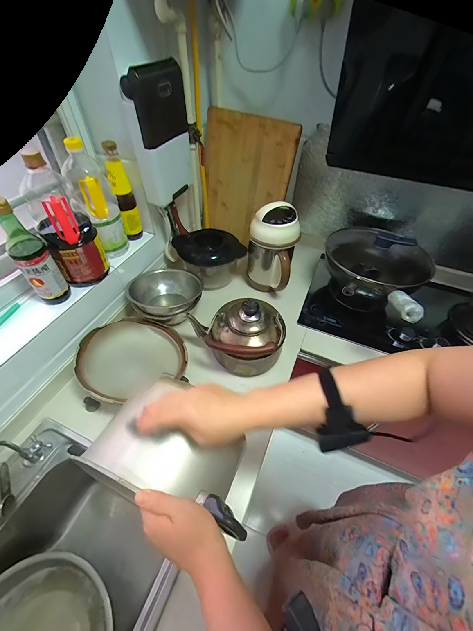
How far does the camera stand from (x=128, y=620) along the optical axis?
1.901 ft

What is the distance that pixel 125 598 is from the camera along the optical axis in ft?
1.996

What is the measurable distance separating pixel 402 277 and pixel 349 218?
1.147 ft

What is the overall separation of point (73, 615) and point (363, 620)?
634 mm

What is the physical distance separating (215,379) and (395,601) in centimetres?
51.9

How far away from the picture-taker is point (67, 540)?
25.21 inches

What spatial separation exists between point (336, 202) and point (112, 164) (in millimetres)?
813

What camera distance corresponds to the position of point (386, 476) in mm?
1297

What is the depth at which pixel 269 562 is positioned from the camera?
1.059m

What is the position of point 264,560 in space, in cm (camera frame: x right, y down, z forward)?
(11.7, 103.7, 109.4)

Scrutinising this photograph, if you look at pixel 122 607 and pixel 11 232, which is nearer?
pixel 11 232

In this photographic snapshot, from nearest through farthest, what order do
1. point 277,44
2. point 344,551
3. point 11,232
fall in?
point 344,551
point 11,232
point 277,44

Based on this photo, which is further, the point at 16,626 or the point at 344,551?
the point at 16,626

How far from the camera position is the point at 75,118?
65.0 centimetres

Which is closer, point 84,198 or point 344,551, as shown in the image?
point 344,551

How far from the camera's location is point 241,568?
1073mm

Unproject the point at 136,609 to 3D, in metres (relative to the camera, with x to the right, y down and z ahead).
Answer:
(-0.234, 0.684, 0.601)

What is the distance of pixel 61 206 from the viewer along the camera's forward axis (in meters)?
0.549

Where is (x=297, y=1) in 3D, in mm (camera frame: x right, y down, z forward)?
(166, -858, 704)

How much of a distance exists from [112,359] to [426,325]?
1.216 metres

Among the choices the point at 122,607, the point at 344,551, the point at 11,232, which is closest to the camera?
the point at 344,551

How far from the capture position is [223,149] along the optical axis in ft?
3.115

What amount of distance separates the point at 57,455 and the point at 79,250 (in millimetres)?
485
